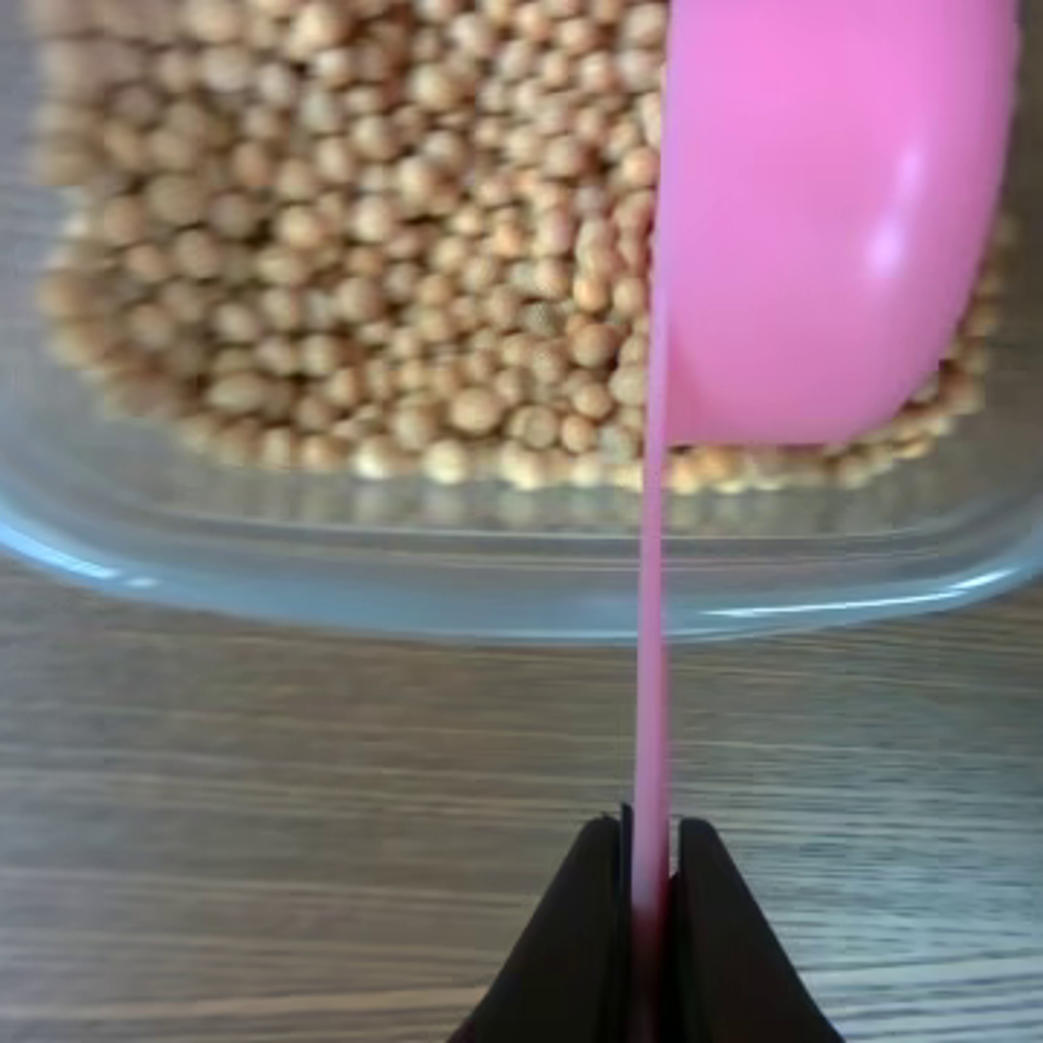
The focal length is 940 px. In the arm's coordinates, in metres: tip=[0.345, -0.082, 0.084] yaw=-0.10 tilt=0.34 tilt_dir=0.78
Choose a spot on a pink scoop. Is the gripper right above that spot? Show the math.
Pink scoop: pixel (838, 97)
Spot straight below the gripper: (547, 616)
Gap right in the image ≈ 0.017 m
Gap up in the image ≈ 0.074 m
Image right, in the arm's axes = (cos(yaw), sin(yaw)) = (cos(-0.10), sin(-0.10)) = (0.995, -0.100)
Image up, in the arm's axes = (-sin(yaw), cos(yaw)) = (0.100, 0.995)
Move = gap right * image right + gap up * image up = 0.017 * (0.995, -0.100) + 0.074 * (0.100, 0.995) = (0.024, 0.072) m
Target = tip + move = (0.345, -0.082) + (0.024, 0.072) = (0.369, -0.010) m
Distance to move = sqrt(0.024^2 + 0.072^2) = 0.076 m
Lined up (within 0.02 m)? 0.076 >= 0.02, so no
